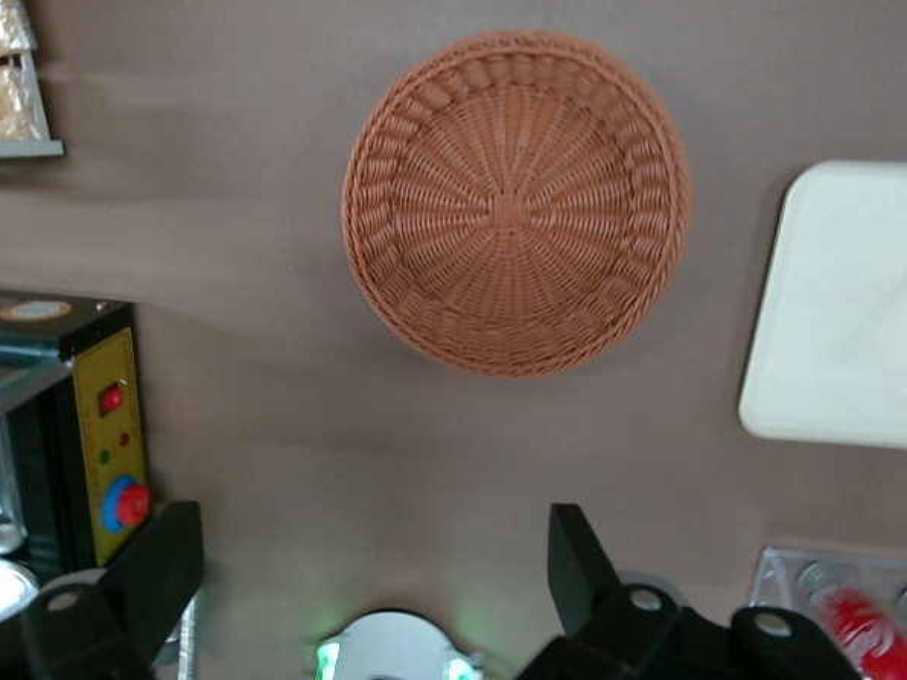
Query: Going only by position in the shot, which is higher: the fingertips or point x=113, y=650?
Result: the fingertips
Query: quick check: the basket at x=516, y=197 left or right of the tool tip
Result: right
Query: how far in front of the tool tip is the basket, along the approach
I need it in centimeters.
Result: approximately 39.7 cm
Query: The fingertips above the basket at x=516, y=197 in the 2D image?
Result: no
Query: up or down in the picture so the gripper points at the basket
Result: up
